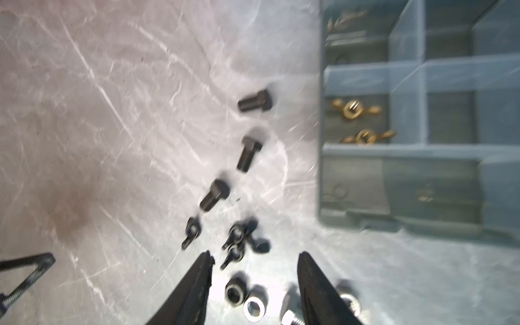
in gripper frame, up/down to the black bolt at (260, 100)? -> The black bolt at (260, 100) is 47 mm up.
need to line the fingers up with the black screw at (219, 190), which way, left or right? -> I'd say left.
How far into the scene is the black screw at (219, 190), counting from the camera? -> The black screw at (219, 190) sits about 217 mm away.
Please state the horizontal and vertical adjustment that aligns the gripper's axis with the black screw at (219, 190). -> The in-plane displacement from the gripper axis to the black screw at (219, 190) amounts to 39 mm left and 42 mm down.
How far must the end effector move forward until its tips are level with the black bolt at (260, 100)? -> 158 mm more.
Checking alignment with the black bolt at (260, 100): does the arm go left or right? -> Looks like right.
